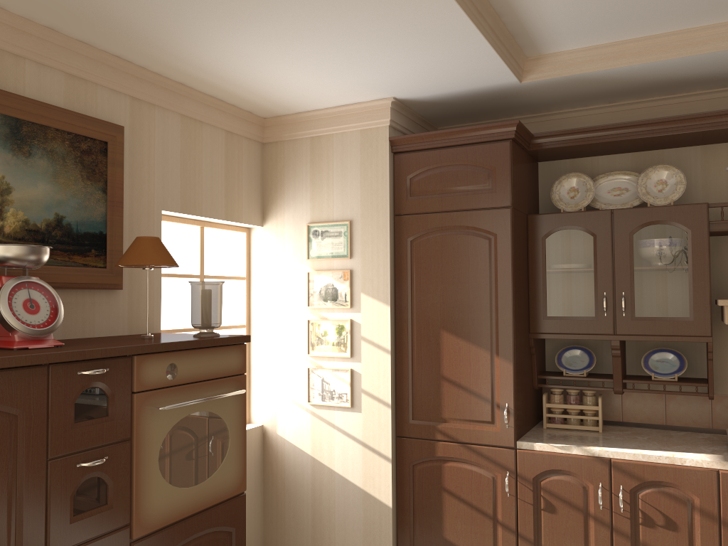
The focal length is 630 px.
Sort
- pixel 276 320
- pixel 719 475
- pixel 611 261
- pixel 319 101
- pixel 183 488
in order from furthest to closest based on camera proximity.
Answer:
pixel 276 320 → pixel 319 101 → pixel 611 261 → pixel 719 475 → pixel 183 488

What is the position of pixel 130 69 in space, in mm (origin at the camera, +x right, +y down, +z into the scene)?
(-994, -867, 2683)

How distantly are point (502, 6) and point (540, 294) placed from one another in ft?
4.59

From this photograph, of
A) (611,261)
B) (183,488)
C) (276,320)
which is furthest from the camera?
(276,320)

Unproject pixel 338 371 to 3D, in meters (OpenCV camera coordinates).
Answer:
(-0.14, 0.51, 3.29)

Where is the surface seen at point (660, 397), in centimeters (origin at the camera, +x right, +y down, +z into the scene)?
(148, 62, 315)

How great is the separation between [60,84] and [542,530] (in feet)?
9.00

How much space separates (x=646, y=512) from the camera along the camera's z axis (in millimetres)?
2634

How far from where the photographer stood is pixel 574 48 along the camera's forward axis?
2809mm

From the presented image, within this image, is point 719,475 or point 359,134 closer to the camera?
point 719,475

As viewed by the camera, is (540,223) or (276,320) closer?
(540,223)

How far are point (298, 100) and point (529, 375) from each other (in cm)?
181

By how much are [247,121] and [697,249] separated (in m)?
2.32

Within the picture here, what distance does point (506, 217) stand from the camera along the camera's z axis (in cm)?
294

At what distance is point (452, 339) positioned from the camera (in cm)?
305

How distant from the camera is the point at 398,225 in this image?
10.5 feet

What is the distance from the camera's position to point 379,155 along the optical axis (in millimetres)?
3216

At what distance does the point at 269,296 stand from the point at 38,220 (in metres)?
1.42

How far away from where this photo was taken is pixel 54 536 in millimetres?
1805

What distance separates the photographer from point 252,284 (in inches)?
140

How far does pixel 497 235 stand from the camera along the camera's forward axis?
2960 mm

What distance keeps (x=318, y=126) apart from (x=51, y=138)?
4.62 ft
